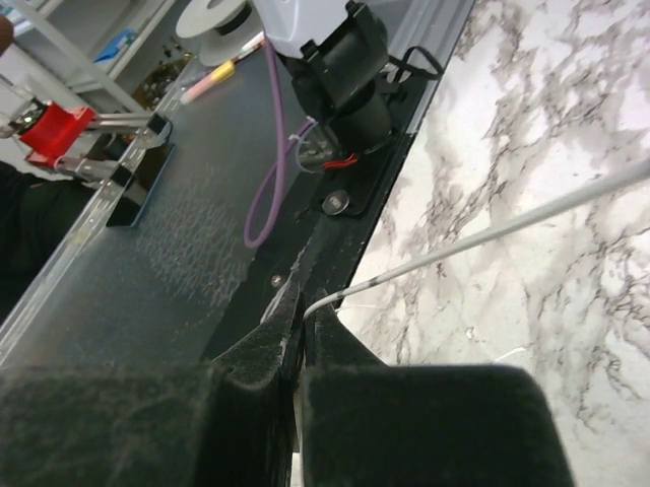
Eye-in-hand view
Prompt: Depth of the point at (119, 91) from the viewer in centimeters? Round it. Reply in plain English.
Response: Maybe 179 cm.

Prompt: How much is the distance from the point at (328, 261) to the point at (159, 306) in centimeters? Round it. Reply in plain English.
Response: They're about 23 cm apart.

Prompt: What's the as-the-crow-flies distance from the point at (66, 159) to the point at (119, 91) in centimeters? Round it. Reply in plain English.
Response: Straight line: 117 cm.

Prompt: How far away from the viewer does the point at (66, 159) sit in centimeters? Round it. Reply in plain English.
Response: The depth is 82 cm.

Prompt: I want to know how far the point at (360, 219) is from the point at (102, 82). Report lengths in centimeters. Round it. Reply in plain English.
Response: My estimate is 182 cm.

